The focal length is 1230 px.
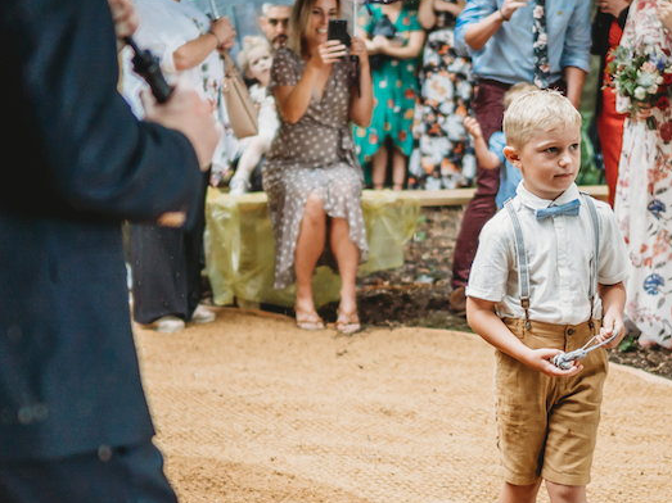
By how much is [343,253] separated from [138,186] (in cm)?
610

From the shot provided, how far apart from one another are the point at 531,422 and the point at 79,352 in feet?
6.23

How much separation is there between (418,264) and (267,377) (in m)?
3.41

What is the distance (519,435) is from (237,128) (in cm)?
348

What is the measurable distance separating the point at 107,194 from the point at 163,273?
619 centimetres

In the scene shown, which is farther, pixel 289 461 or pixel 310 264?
pixel 310 264

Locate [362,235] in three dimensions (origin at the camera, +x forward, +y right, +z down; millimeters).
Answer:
(7910, 176, -100)

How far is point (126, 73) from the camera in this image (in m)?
7.64

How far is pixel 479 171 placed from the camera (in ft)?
25.7

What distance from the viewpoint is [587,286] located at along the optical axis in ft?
11.0

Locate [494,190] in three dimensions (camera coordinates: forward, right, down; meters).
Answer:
(7.64, 0.98, -0.38)

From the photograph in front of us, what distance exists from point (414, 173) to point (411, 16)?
145 centimetres

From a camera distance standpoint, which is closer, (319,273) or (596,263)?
(596,263)

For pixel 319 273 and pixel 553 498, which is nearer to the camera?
pixel 553 498

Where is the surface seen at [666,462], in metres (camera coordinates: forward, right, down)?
(5.07, 1.39, 0.89)

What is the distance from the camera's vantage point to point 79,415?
1744 mm

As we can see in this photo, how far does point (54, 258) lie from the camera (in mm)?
1742

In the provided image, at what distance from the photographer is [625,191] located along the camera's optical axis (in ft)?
23.3

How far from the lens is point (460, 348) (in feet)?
23.6

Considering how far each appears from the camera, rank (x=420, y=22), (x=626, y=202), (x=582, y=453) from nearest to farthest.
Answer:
(x=582, y=453) < (x=626, y=202) < (x=420, y=22)

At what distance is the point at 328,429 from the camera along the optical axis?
5.68 meters

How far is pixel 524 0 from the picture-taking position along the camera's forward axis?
706 cm

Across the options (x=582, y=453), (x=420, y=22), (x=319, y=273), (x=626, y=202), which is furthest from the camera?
(x=420, y=22)
